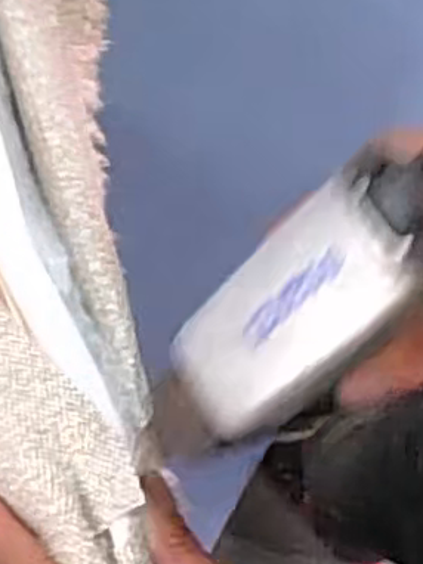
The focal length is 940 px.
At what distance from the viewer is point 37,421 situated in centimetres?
33.3

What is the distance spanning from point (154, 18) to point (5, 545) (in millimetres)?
487

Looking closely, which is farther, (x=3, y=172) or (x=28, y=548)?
(x=3, y=172)

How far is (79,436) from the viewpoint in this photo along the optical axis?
1.094ft

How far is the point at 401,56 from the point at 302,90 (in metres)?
0.08

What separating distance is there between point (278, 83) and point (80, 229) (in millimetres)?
403

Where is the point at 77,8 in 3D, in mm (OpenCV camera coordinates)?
(-63, -127, 439)

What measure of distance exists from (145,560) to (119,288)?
10.5 cm

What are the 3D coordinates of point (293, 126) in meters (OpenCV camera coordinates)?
(0.062, -0.119, 0.738)

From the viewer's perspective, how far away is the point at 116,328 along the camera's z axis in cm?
36.5

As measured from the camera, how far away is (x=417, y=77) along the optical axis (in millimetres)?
755

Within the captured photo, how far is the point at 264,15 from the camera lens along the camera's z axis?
2.441 feet

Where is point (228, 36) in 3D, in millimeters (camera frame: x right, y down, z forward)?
(12, -189, 738)

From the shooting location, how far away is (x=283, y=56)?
0.74 m

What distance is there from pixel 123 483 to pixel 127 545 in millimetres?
22

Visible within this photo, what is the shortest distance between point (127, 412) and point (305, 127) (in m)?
0.44

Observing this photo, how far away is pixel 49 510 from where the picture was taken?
333mm

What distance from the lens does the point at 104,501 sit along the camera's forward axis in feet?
1.10

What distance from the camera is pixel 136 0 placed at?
0.72 metres
